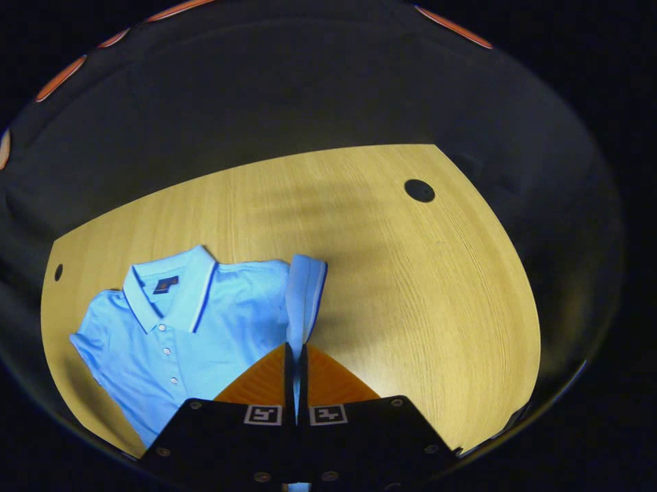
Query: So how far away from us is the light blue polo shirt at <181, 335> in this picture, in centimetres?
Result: 19.2 cm
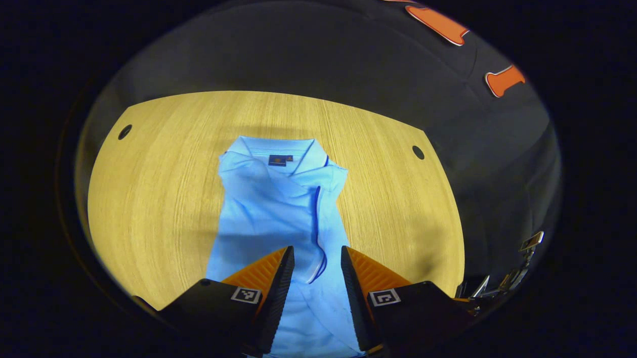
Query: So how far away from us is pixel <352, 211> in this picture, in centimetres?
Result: 26.4 cm
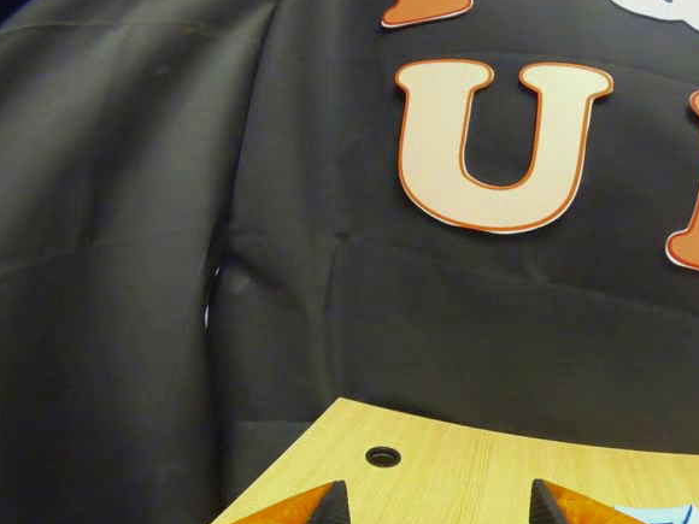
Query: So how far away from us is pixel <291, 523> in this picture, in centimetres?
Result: 10.0 cm
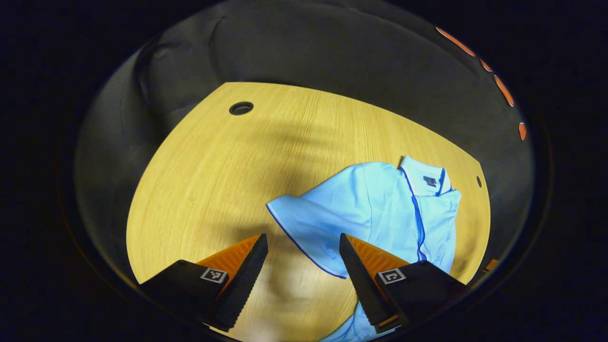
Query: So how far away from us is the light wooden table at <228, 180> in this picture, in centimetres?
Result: 21.9 cm
